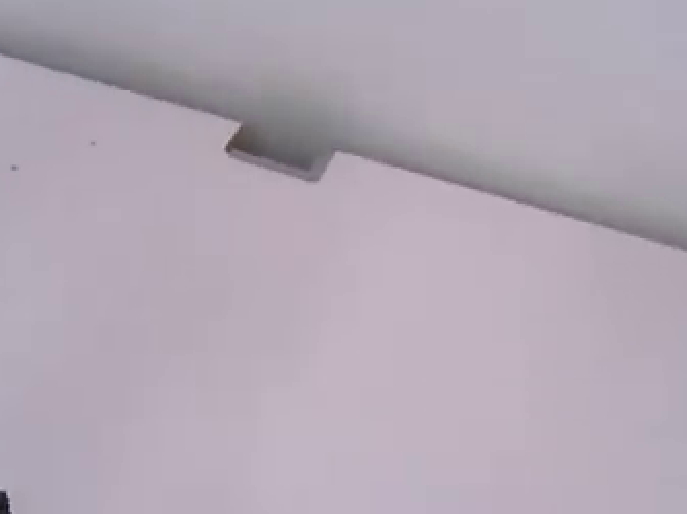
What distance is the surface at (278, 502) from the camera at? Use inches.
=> 14.6
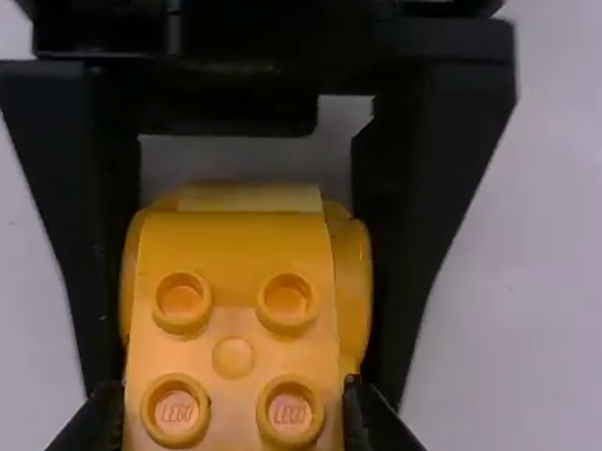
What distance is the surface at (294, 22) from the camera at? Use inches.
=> 4.4
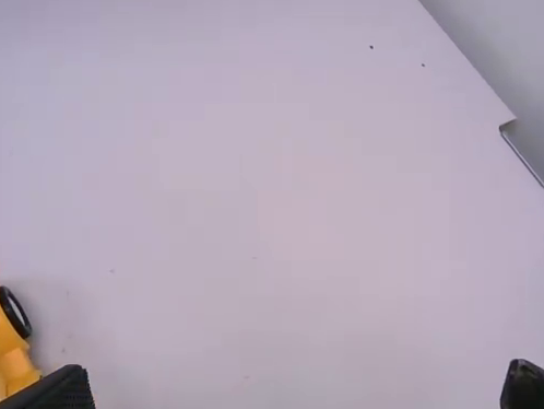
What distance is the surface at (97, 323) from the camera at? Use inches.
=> 8.6
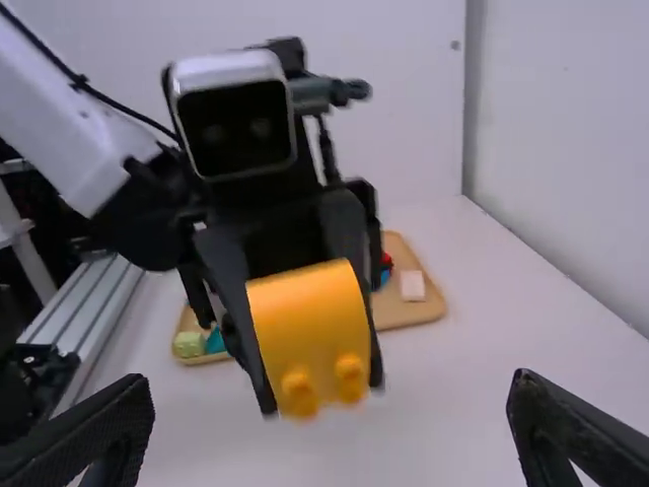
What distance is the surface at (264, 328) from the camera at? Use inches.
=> 4.5
